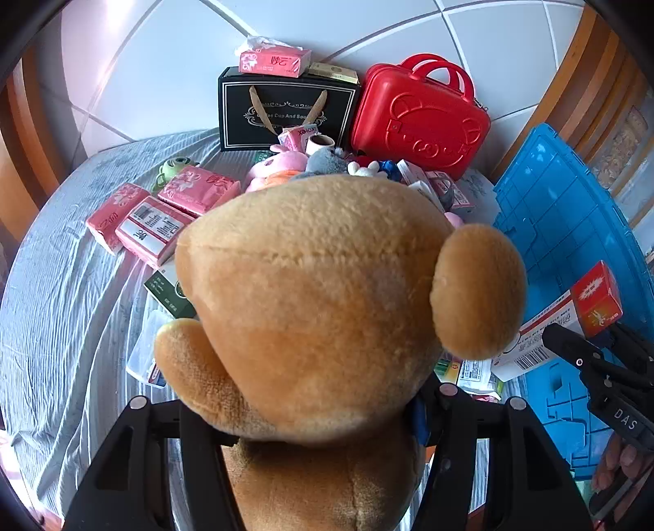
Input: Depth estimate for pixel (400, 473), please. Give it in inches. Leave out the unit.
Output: 2.6
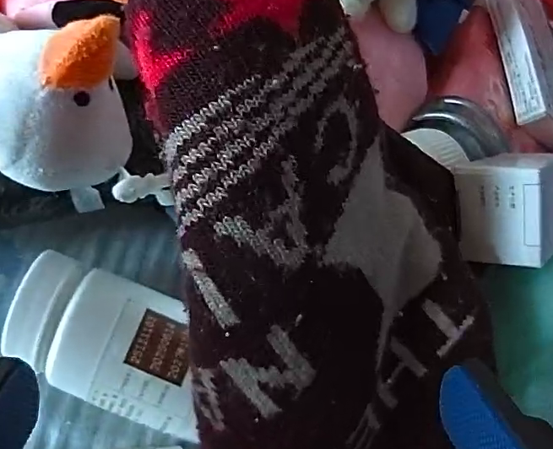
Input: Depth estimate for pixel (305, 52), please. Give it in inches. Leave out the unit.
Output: 3.9
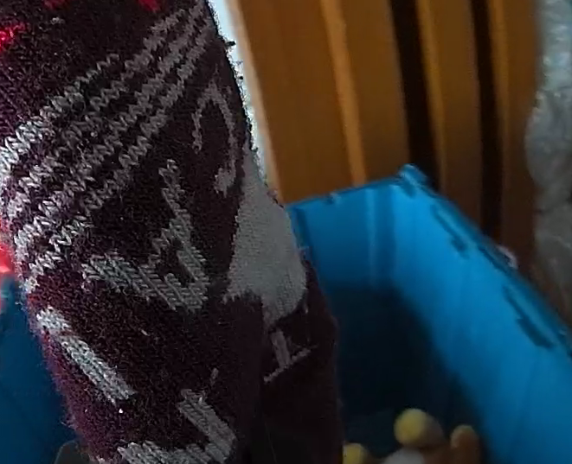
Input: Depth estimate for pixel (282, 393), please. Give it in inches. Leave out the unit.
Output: 4.2
